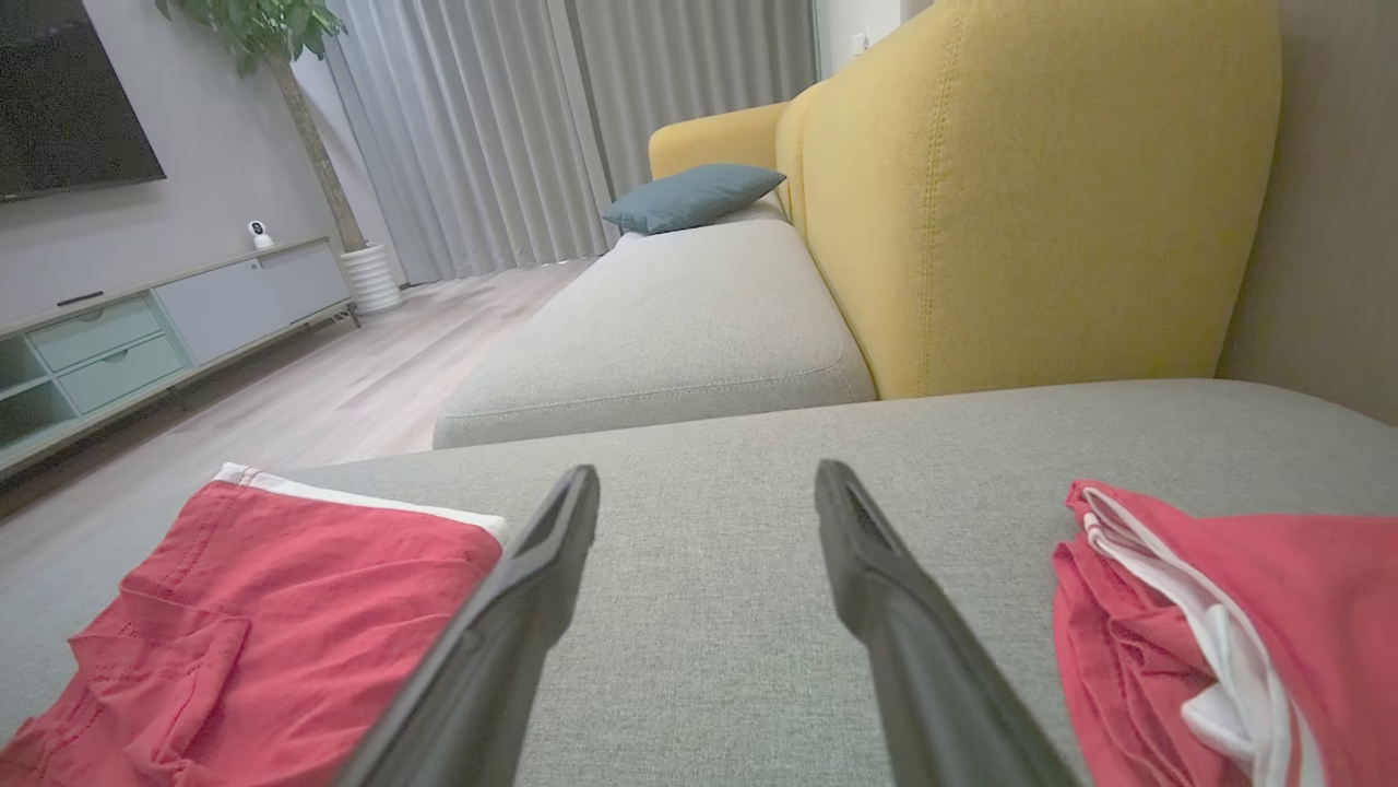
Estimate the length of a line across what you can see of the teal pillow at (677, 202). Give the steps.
Real span ≈ 54.3 cm
Edge pixels: (614, 223), (775, 171)
Span in the image = sqrt((775 - 614)^2 + (223 - 171)^2) = 169 px
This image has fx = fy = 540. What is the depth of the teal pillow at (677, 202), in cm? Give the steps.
Distance = focal length * real span / span in the image = 540 * 54.3 / 169 = 173.5 cm
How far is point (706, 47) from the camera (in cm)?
312.5
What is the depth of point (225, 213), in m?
2.538
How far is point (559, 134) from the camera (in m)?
3.389
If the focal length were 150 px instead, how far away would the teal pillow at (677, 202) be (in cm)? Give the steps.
Distance = focal length * real span / span in the image = 150 * 54.3 / 169 = 48.2 cm
